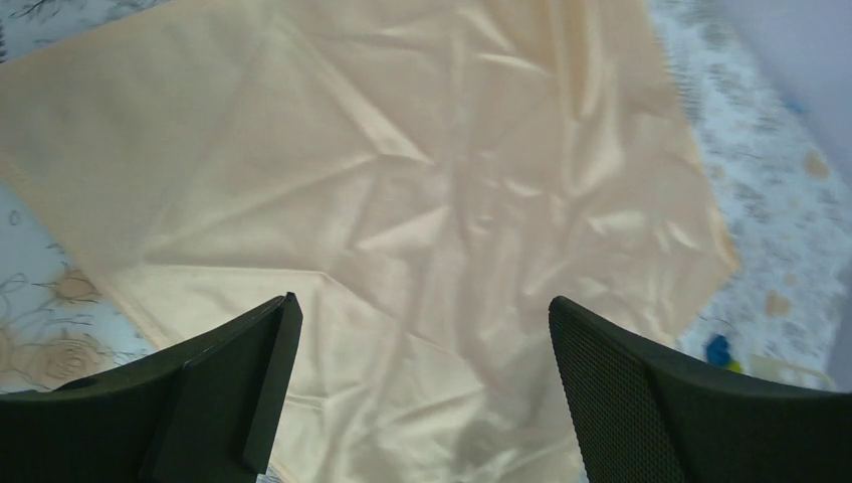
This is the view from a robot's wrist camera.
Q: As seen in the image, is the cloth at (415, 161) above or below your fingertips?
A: In the image, the cloth at (415, 161) is above the fingertips.
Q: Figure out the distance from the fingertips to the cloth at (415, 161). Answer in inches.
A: About 6.3 inches straight-line.
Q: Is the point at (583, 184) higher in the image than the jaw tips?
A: Yes.
